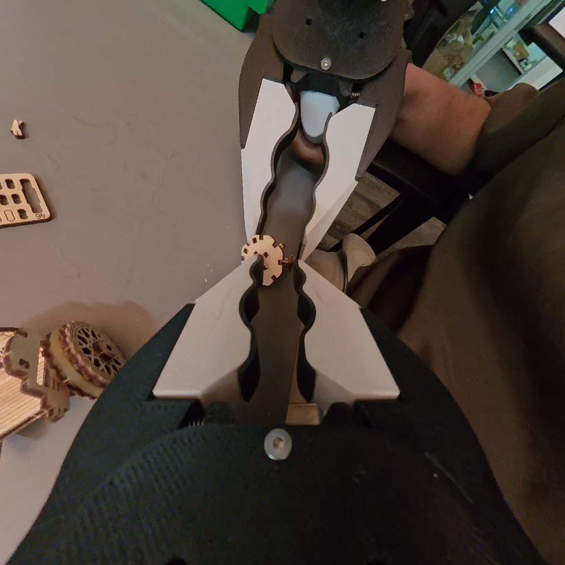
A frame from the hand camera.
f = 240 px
[INFO] the spot at pixel (105, 420) range from camera: 5.8 centimetres
[INFO] closer one (the spot at pixel (453, 44), the spot at pixel (79, 313)): the spot at pixel (79, 313)
[INFO] camera-to-spot at pixel (6, 237) distance: 11.3 centimetres
[INFO] additional distance the spot at pixel (481, 31) beyond the spot at pixel (14, 315): 292.3 centimetres
[INFO] measured depth of the spot at pixel (529, 488): 13.9 centimetres
